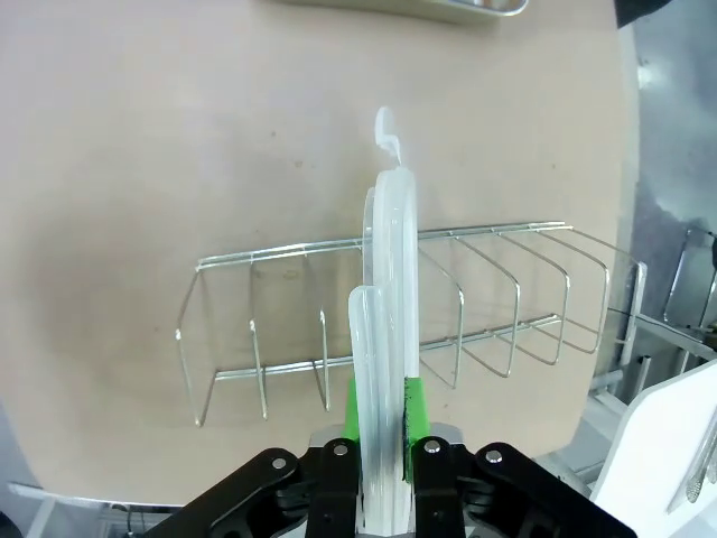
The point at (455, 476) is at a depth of 0.095m.
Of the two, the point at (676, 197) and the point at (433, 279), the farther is the point at (676, 197).
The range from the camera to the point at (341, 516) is 0.077m.
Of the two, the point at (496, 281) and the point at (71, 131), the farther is the point at (496, 281).
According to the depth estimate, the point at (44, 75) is 0.203m from the camera.
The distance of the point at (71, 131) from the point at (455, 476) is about 0.302m.
